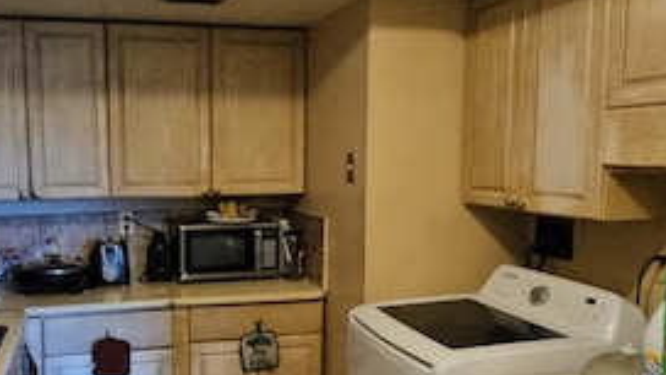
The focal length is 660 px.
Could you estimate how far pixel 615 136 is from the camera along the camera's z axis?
193 cm

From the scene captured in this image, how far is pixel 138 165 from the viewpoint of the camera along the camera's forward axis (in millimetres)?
2879

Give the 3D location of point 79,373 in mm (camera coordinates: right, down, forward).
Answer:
(-1019, 747, 2495)

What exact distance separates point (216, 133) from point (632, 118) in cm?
171

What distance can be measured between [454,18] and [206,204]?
55.6 inches

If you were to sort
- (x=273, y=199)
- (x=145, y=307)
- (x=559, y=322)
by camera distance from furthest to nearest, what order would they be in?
(x=273, y=199) → (x=145, y=307) → (x=559, y=322)

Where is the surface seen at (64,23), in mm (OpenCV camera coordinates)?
(-1151, -695, 2748)

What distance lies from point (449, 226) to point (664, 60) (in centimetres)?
102

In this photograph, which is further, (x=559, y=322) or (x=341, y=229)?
(x=341, y=229)

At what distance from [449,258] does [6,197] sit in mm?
1853

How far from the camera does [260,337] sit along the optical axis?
2.74 meters

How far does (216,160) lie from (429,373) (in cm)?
154

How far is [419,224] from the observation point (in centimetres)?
257

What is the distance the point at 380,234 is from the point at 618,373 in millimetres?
948

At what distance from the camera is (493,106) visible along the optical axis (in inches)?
96.2

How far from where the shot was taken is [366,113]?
249cm

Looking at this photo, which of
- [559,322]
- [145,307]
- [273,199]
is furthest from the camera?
[273,199]

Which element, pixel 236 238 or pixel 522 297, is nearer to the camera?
pixel 522 297

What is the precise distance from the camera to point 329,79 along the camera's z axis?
9.28ft

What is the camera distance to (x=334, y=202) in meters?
2.79

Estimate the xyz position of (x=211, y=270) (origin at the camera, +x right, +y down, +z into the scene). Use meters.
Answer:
(-0.56, 0.38, 2.96)

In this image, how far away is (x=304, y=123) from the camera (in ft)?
10.2
